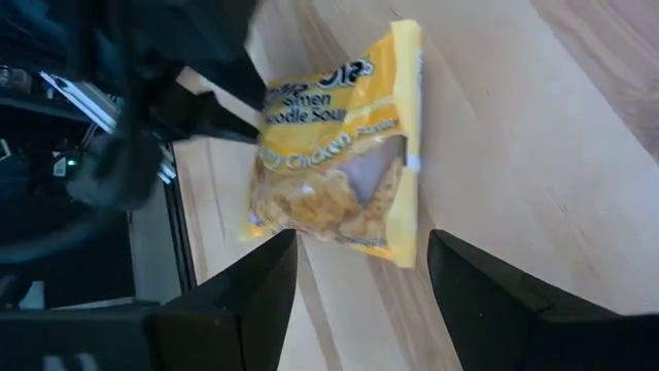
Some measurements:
Measured along the approach axis, the fingertips are short of the yellow noodle packet by eight centimetres.
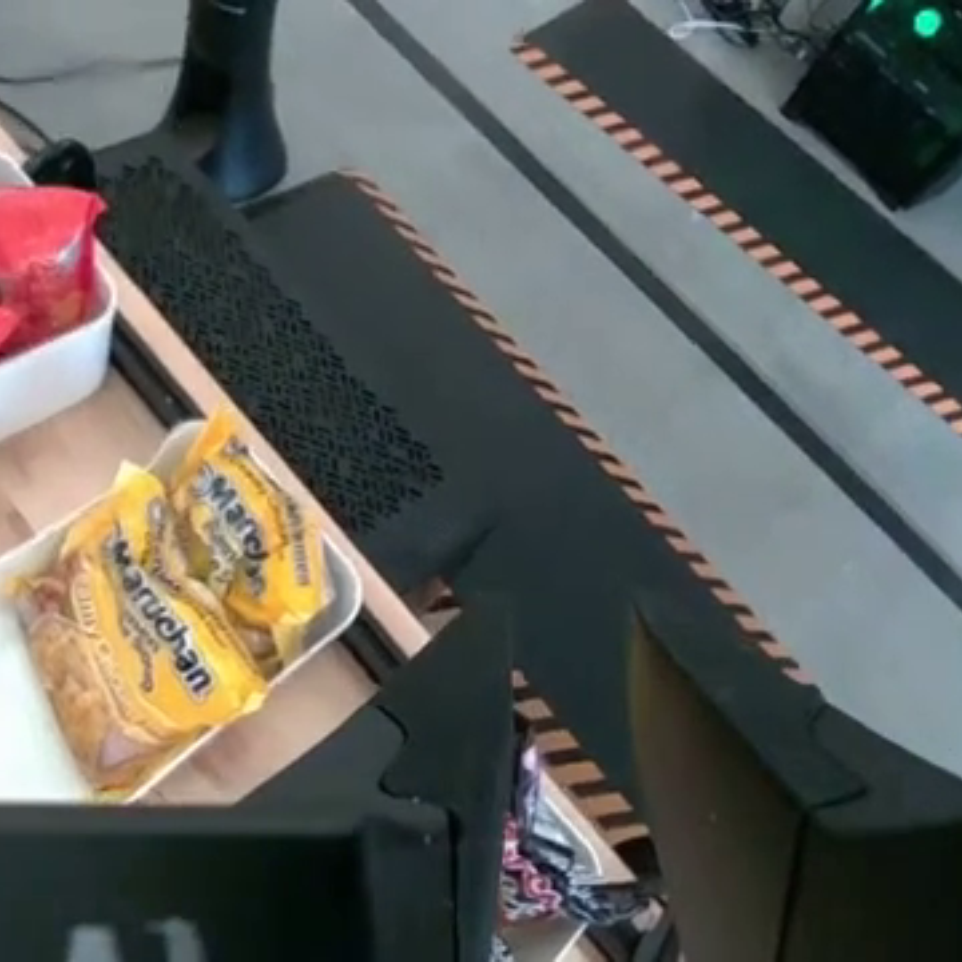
Measured along the approach axis, the fingertips are short of the yellow noodle packet @ (257, 559) by twenty-nine centimetres.
